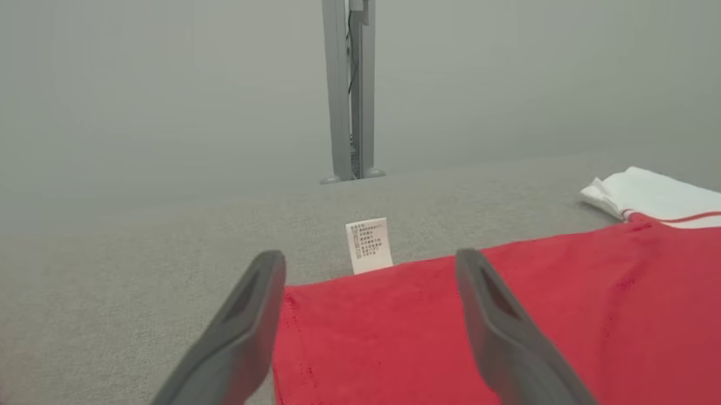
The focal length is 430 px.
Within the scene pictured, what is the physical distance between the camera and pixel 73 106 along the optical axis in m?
0.58

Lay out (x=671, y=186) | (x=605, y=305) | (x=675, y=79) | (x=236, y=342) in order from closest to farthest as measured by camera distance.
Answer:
(x=236, y=342) → (x=605, y=305) → (x=671, y=186) → (x=675, y=79)

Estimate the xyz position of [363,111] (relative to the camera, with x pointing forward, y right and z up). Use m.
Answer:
(0.684, 0.003, 0.144)

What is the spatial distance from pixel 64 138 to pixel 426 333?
0.59 meters

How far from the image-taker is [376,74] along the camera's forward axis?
26.10 inches

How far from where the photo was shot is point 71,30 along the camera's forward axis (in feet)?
1.75

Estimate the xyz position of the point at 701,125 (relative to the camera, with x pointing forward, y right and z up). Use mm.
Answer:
(827, 678, 154)

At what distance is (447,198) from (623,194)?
0.495 feet

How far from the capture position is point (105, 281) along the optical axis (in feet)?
0.99

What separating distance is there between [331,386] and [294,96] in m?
0.49

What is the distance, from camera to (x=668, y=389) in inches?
8.06

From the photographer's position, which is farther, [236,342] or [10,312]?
[10,312]

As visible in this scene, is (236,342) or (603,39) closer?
(236,342)

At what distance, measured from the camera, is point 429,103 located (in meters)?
0.70

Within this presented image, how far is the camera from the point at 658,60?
736 mm

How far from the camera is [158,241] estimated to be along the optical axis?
346 millimetres

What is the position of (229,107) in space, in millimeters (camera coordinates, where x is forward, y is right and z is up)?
(622, -187, 135)

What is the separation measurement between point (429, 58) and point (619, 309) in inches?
20.02

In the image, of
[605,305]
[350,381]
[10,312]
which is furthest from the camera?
[10,312]

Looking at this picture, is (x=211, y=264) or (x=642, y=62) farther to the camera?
(x=642, y=62)

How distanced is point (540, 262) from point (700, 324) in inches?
3.67

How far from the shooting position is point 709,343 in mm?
225

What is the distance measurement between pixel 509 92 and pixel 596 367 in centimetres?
58.6
